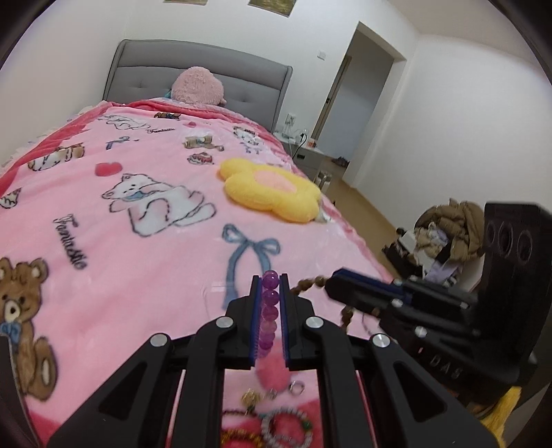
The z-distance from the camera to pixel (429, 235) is 129.3 cm.
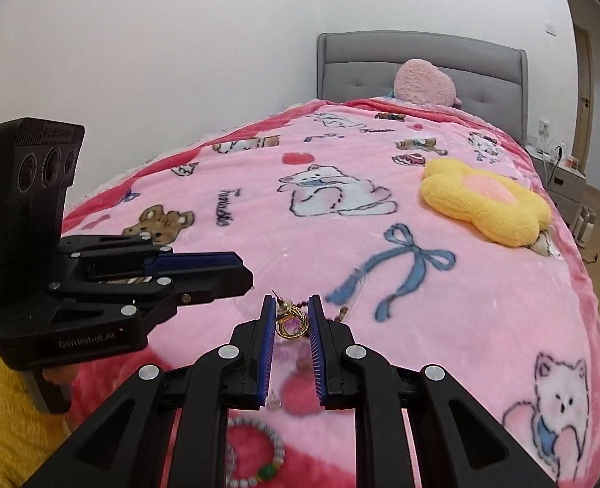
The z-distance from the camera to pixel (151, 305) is 9.9 cm.
